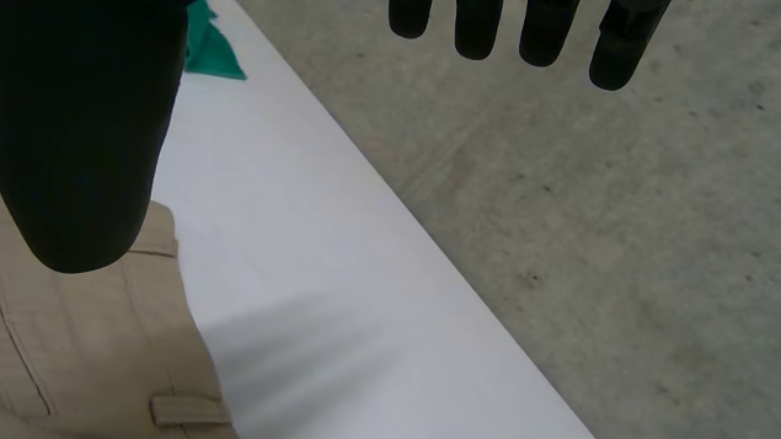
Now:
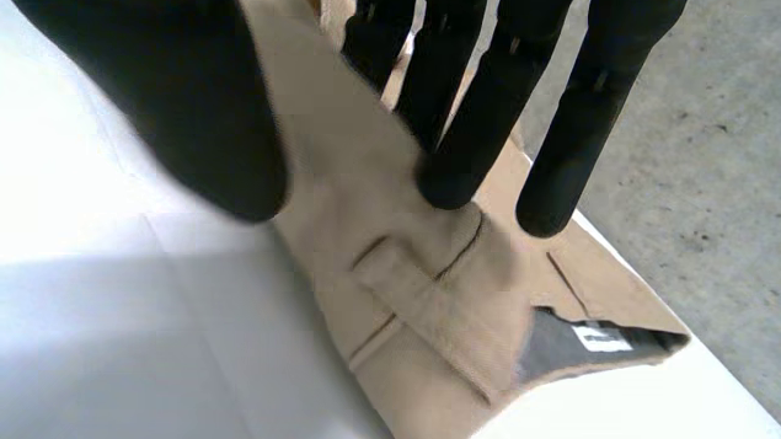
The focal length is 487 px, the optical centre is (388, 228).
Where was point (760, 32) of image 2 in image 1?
[572, 115]
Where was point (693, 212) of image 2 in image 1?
[526, 256]
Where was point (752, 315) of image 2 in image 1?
[566, 340]
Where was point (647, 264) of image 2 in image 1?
[493, 298]
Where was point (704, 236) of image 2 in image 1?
[534, 276]
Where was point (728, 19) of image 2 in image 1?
[551, 100]
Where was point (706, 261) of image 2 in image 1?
[536, 296]
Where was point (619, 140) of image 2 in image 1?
[472, 193]
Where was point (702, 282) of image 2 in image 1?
[533, 313]
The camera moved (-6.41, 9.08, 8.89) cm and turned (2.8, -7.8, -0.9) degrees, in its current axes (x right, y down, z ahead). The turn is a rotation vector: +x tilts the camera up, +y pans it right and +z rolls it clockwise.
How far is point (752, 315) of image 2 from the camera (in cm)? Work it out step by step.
Same point in image 1: (566, 340)
Lens distortion: small
Without the rotation = (566, 340) rotated by (-2.8, 7.8, 0.9) degrees = (646, 377)
Disparity in x = 646 - 752 = -106 px
Pixels from centre = 646 - 388 = 258 px
Depth = (focal length * move right - pixels from centre * move ahead) / disparity = (487 * (-6.41) - 258 * 8.89) / (-106) = (-3121.67 - 2293.62) / (-106) = -5415.29 / (-106) = 51.1 cm
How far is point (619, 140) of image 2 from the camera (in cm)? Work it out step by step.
Same point in image 1: (472, 193)
Lens distortion: small
Without the rotation = (472, 193) rotated by (-2.8, 7.8, 0.9) degrees = (542, 218)
Disparity in y = 218 - 140 = 78 px
Pixels from centre = 218 - 228 = -10 px
Depth = (focal length * move down - pixels from centre * move ahead) / disparity = (487 * 9.08 - (-10) * 8.89) / 78 = (4421.96 - (-88.9)) / 78 = 4510.86 / 78 = 57.8 cm
